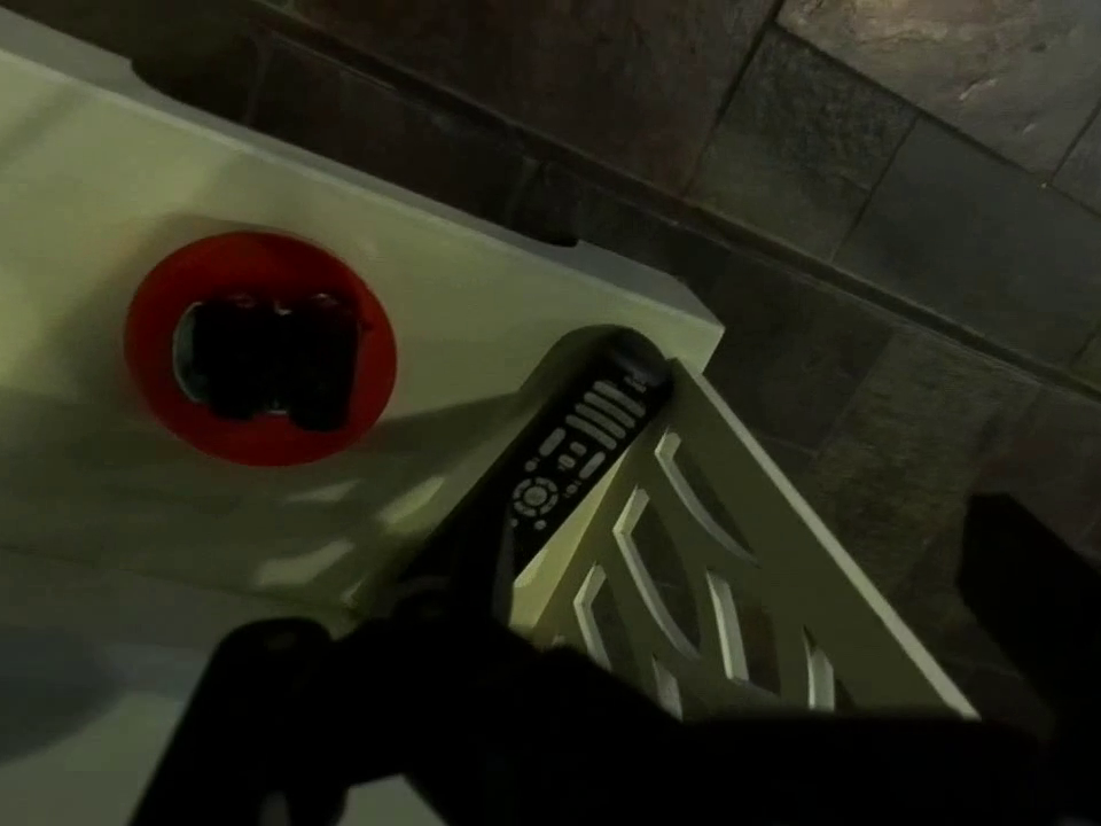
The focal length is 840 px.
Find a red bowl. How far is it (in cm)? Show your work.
Location: (151, 343)
Edge pixels: (230, 460), (291, 237)
Apparent size = √((291 - 230)² + (460 - 237)²) = 231 px
True size ≈ 11.5 cm
Distance from the camera = focal length · true size / apparent size = 840 · 11.5 / 231 = 41.8 cm
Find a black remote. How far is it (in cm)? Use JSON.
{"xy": [572, 446], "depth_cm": 47.6}
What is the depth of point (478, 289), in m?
0.443
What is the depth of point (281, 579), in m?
0.503
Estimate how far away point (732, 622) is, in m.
0.395
